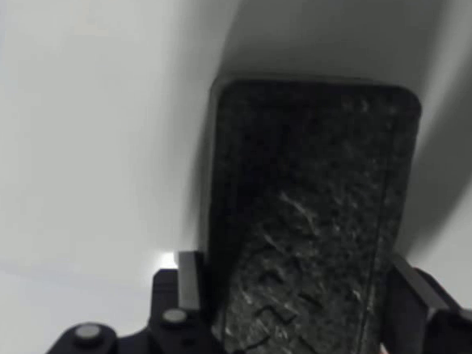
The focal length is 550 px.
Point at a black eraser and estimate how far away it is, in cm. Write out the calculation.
Position in the image: (311, 168)
Opposite edges: (206, 231), (391, 253)
Size in the image = sqrt((391 - 206)^2 + (253 - 231)^2) = 186 px
True size: about 4.9 cm
Distance from the camera = focal length * true size / size in the image = 550 * 4.9 / 186 = 14.5 cm
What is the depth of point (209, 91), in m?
0.16
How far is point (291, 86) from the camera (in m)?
0.14
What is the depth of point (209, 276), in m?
0.15
